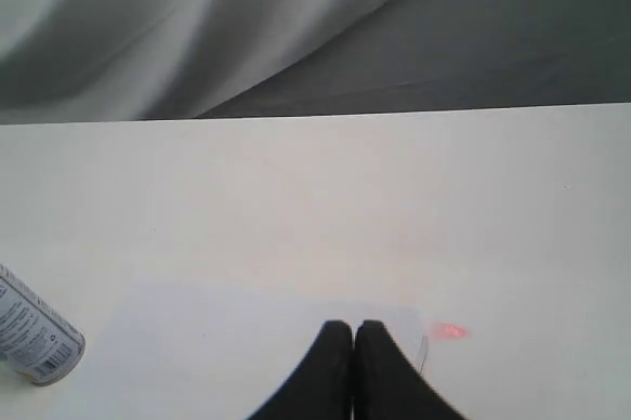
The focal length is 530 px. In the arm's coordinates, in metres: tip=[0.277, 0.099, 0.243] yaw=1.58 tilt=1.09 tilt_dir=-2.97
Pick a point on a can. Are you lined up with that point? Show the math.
Can: at (41, 346)
Going straight down, the gripper lands: below the picture
Offset right in the picture ≈ -0.344 m
Offset up in the picture ≈ 0.184 m
Picture right, in the arm's axes = (cos(yaw), sin(yaw)) = (cos(1.58), sin(1.58)) = (-0.009, 1.000)
Picture up, in the arm's axes = (-sin(yaw), cos(yaw)) = (-1.000, -0.009)
Move = offset right × picture right + offset up × picture up = -0.344 × (-0.009, 1.000) + 0.184 × (-1.000, -0.009) = (-0.181, -0.346) m
New position = tip + move = (0.277, 0.099) + (-0.181, -0.346) = (0.096, -0.247) m
Distance to move = √((-0.181)² + (-0.346)²) = 0.390 m
Lined up (within 0.02 m)? 0.390 ≥ 0.02, so no
